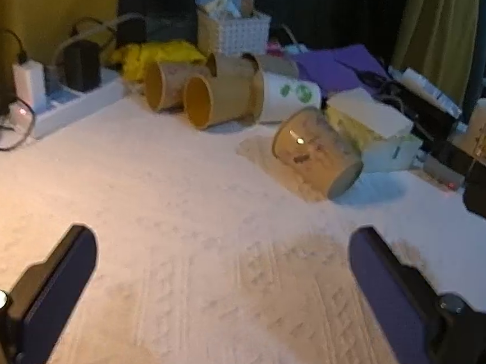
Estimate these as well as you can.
width of the brown paper cup at (215, 101)	2.3 inches
Distance (the brown paper cup at (215, 101), the white basket at (218, 35))	6.0 inches
farther one between the white basket and the white textured cloth	the white basket
true length of the brown paper cup at (215, 101)	3.5 inches
